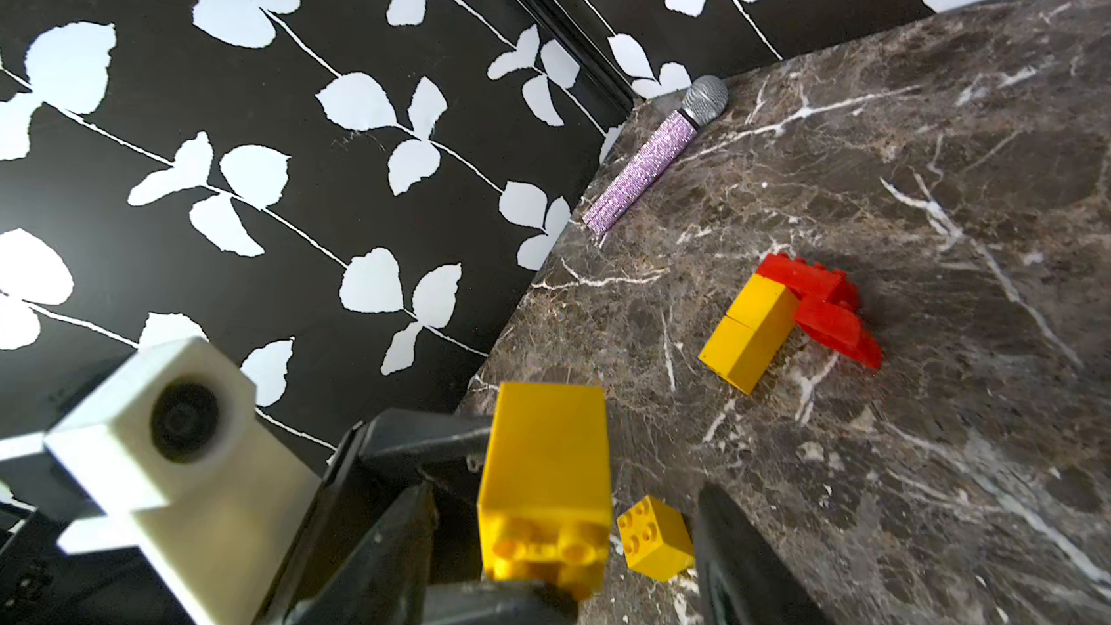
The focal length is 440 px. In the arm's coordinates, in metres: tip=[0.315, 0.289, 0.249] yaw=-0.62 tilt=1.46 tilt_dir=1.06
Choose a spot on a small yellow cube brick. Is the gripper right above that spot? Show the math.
Small yellow cube brick: at (654, 537)
Where the gripper would land: (596, 524)
Offset right in the image ≈ -0.109 m (as if seen from straight overhead; perspective puts the point's pixel right of the landing spot)
Offset up in the image ≈ 0.087 m (as if seen from straight overhead; perspective puts the point's pixel below the landing spot)
Image right, in the arm's axes = (cos(yaw), sin(yaw)) = (cos(-0.62), sin(-0.62)) = (0.814, -0.581)
Image up, in the arm's axes = (-sin(yaw), cos(yaw)) = (0.581, 0.814)
Move = offset right × image right + offset up × image up = -0.109 × (0.814, -0.581) + 0.087 × (0.581, 0.814) = (-0.038, 0.134) m
Goal = tip + move = (0.315, 0.289) + (-0.038, 0.134) = (0.277, 0.423) m
Distance to move = √((-0.038)² + 0.134²) = 0.139 m
Lined up (within 0.02 m)? 0.139 ≥ 0.02, so no
